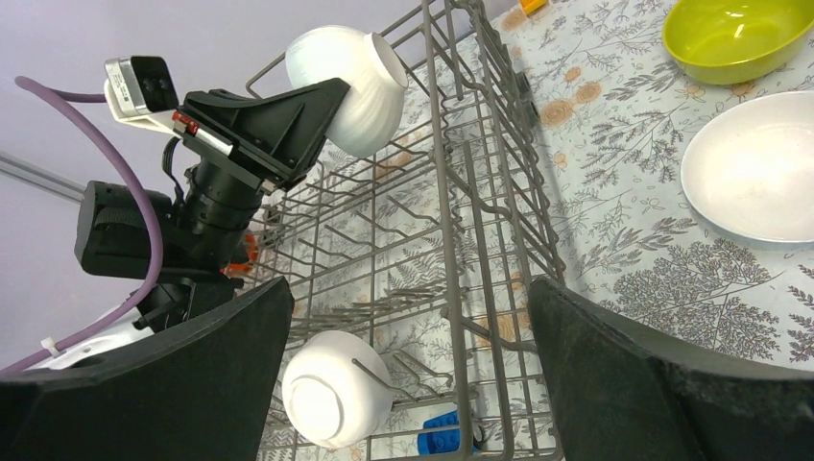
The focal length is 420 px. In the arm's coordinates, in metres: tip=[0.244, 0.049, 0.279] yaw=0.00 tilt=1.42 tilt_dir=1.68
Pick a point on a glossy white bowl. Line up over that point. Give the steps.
Glossy white bowl: at (346, 53)
Where the gripper would land: (604, 389)
Gap right in the image: about -0.082 m
Gap up in the image: about 0.222 m
Image right, in the arm's axes = (cos(yaw), sin(yaw)) = (cos(0.00), sin(0.00)) = (1.000, 0.000)
Image up, in the arm's axes = (-sin(yaw), cos(yaw)) = (0.000, 1.000)
Move = gap right * image right + gap up * image up = -0.082 * (1.000, 0.000) + 0.222 * (0.000, 1.000) = (-0.082, 0.222) m
Goal = tip + move = (0.244, 0.049) + (-0.082, 0.222) = (0.162, 0.271) m
Length of the move = sqrt((-0.082)^2 + 0.222^2) = 0.237 m
Lined up before the move (within 0.02 m)? 0.237 >= 0.02, so no
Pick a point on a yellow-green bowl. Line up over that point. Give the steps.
Yellow-green bowl: at (733, 38)
Where the gripper would land: (604, 389)
Gap right in the image: about 0.186 m
Gap up in the image: about 0.299 m
Image right, in the arm's axes = (cos(yaw), sin(yaw)) = (cos(0.00), sin(0.00)) = (1.000, 0.000)
Image up, in the arm's axes = (-sin(yaw), cos(yaw)) = (0.000, 1.000)
Move = gap right * image right + gap up * image up = 0.186 * (1.000, 0.000) + 0.299 * (0.000, 1.000) = (0.186, 0.299) m
Goal = tip + move = (0.244, 0.049) + (0.186, 0.299) = (0.430, 0.348) m
Length of the move = sqrt(0.186^2 + 0.299^2) = 0.352 m
Lined up before the move (within 0.02 m)? 0.352 >= 0.02, so no
